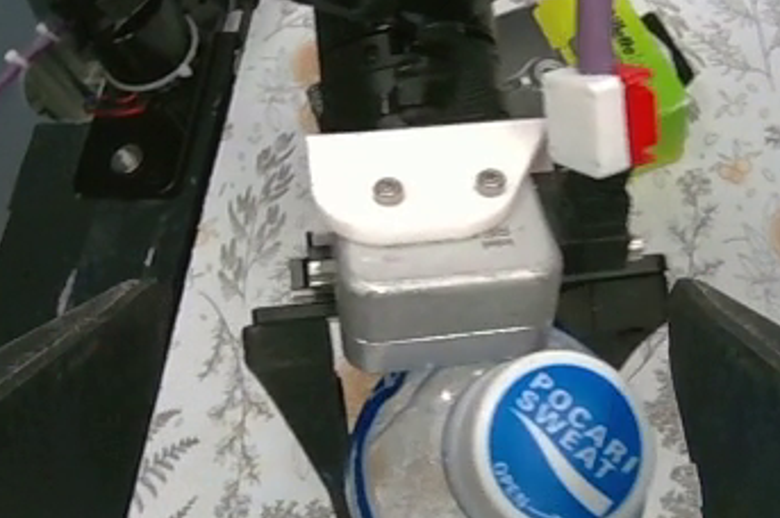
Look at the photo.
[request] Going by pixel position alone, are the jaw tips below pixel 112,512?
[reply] No.
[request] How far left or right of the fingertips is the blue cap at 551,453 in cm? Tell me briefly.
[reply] Maybe 2.1 cm to the right.
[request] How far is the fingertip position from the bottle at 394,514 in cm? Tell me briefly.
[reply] roughly 4.7 cm
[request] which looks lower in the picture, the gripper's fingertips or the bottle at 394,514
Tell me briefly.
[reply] In the picture, the bottle at 394,514 appears lower than the gripper's fingertips.
